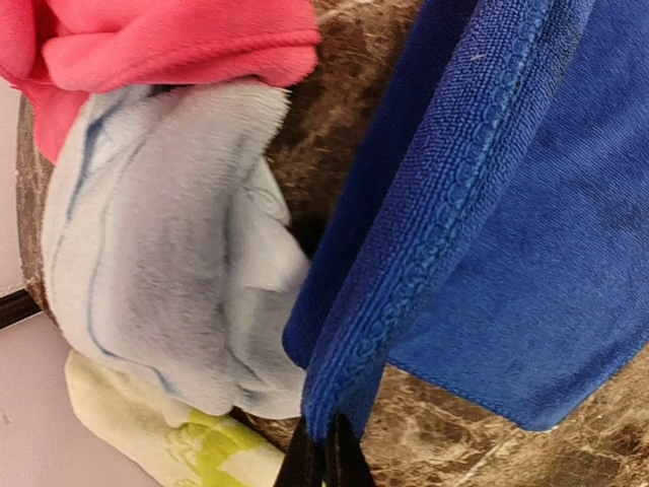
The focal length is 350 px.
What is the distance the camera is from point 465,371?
135mm

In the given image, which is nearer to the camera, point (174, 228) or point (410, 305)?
point (410, 305)

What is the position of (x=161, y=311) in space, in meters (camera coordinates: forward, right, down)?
(0.127, -0.061, 0.026)

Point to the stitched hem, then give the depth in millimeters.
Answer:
(426, 254), 68 millimeters

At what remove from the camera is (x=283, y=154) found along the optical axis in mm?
151

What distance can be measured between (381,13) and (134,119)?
0.397ft

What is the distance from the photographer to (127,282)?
0.126 metres

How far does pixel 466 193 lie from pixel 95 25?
6.29 inches

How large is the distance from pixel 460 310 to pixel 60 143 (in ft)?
0.868

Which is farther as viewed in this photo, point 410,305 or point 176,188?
point 176,188

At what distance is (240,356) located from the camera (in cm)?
17.9

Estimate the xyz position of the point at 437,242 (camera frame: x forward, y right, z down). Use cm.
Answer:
(6.8, 2.5, 0.0)

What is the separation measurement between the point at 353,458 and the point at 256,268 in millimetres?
82

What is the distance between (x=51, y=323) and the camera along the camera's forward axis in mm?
374

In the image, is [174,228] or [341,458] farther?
[174,228]

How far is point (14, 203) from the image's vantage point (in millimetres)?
305

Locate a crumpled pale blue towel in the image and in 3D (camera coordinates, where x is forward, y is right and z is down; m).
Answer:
[172,254], at (0.120, -0.052, 0.003)

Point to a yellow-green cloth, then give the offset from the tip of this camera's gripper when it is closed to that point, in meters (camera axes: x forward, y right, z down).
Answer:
[162, 437], offset (0.122, -0.116, 0.089)

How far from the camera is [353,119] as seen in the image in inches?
5.30

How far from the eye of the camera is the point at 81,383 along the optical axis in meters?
0.223

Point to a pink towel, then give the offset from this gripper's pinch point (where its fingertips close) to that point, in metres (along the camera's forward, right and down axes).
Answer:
(172,40), offset (-0.004, -0.046, -0.117)
